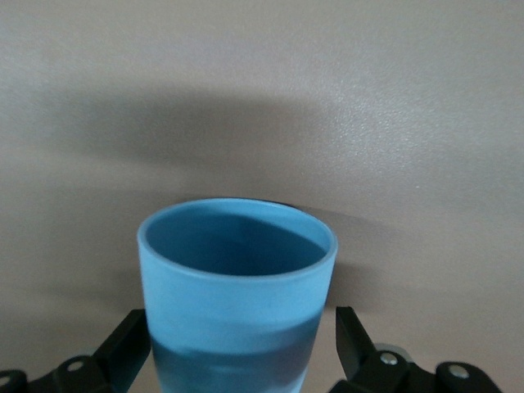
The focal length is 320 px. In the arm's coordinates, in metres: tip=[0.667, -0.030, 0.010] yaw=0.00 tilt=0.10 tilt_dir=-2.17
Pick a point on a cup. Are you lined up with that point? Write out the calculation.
Cup: at (237, 269)
Spot straight below the gripper: (243, 313)
Offset right in the image ≈ -0.003 m
Offset up in the image ≈ 0.020 m
Image right, in the arm's axes = (cos(yaw), sin(yaw)) = (cos(0.00), sin(0.00)) = (1.000, 0.000)
Image up, in the arm's axes = (-sin(yaw), cos(yaw)) = (0.000, 1.000)
Move = offset right * image right + offset up * image up = -0.003 * (1.000, 0.000) + 0.020 * (0.000, 1.000) = (-0.003, 0.020) m
Target = tip + move = (0.667, -0.030) + (-0.003, 0.020) = (0.664, -0.010) m
Distance to move = sqrt((-0.003)^2 + 0.020^2) = 0.02022 m
Lined up (within 0.02 m)? 0.02022 >= 0.02, so no
